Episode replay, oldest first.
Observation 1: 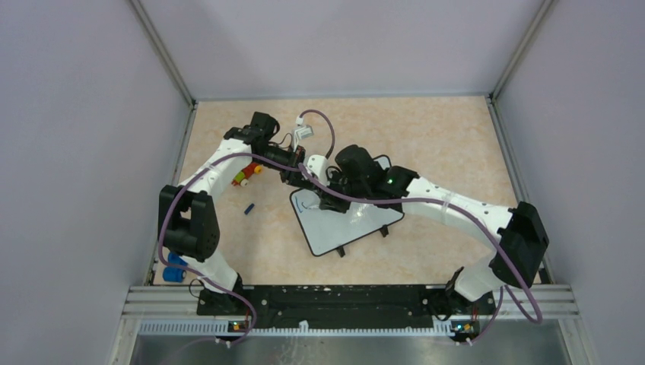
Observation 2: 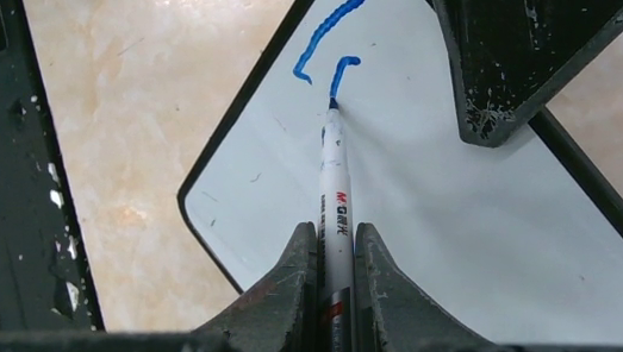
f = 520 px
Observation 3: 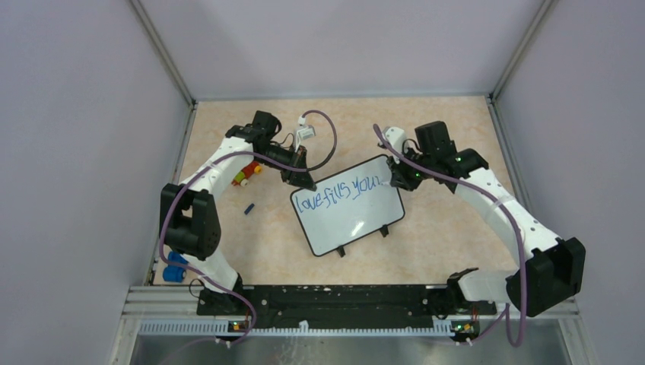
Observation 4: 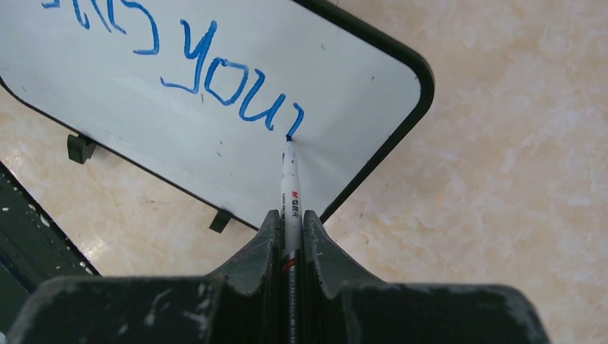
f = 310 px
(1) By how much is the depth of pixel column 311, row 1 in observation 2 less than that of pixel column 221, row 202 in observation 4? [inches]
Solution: 4.0 in
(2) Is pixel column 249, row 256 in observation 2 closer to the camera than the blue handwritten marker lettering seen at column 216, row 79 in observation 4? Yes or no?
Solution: no
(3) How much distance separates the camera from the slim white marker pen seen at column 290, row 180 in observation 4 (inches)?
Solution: 6.1 in
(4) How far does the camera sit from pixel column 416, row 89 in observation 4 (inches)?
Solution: 5.3 in
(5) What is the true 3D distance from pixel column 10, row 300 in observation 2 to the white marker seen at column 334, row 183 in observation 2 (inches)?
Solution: 10.8 in
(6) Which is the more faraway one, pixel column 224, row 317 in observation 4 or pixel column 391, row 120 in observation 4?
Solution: pixel column 391, row 120 in observation 4
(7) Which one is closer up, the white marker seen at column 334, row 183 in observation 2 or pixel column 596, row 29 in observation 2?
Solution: pixel column 596, row 29 in observation 2
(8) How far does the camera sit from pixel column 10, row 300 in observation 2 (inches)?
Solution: 13.1 in
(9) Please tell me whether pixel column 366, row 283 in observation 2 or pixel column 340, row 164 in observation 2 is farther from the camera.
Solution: pixel column 340, row 164 in observation 2
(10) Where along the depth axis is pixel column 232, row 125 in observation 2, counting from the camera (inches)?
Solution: 9.1 in
